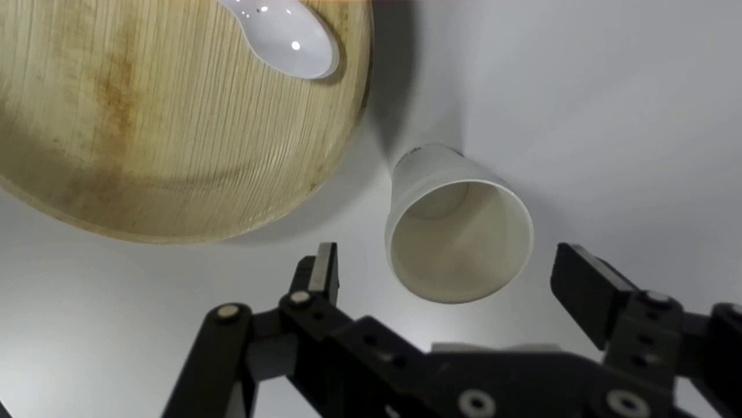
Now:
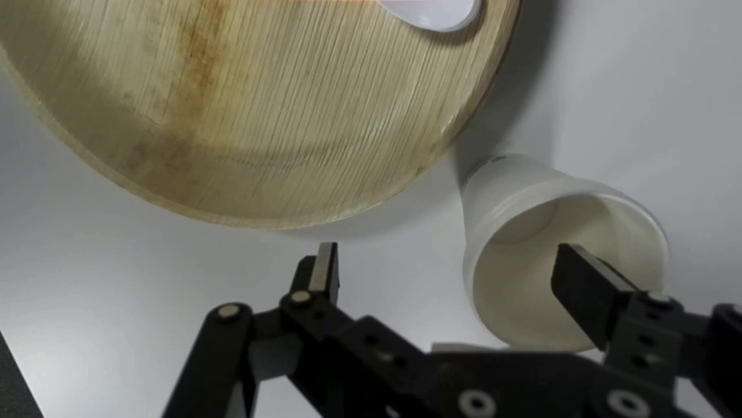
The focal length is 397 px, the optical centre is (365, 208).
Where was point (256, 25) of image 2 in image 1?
[162, 76]
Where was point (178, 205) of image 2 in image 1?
[112, 231]
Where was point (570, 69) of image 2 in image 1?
[432, 92]
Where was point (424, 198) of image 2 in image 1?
[330, 202]
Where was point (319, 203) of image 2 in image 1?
[234, 219]
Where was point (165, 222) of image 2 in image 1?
[107, 240]
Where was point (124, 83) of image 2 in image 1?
[52, 130]
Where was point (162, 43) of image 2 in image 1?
[81, 94]
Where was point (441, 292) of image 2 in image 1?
[356, 277]
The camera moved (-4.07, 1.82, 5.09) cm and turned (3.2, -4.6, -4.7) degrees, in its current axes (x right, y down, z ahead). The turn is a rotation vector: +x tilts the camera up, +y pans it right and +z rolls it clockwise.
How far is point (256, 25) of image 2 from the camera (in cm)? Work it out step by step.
Match in image 1: (162, 76)
Lens distortion: small
Corrected for the turn = (162, 76) rotated by (-3.2, 4.6, 4.7) degrees = (214, 90)
Shift in y = 90 - 25 = 65 px
Pixels from centre = 90 - 208 = -118 px
Depth = (focal length * move down - pixels from centre * move ahead) / shift = (397 * 1.82 - (-118) * 5.09) / 65 = (722.54 - (-600.62)) / 65 = 1323.16 / 65 = 20.4 cm
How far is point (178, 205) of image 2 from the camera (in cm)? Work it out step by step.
Match in image 1: (112, 231)
Lens distortion: small
Corrected for the turn = (112, 231) rotated by (-3.2, 4.6, 4.7) degrees = (152, 233)
Shift in y = 233 - 205 = 28 px
Pixels from centre = 233 - 208 = 25 px
Depth = (focal length * move down - pixels from centre * move ahead) / shift = (397 * 1.82 - 25 * 5.09) / 28 = (722.54 - 127.25) / 28 = 595.29 / 28 = 21.3 cm
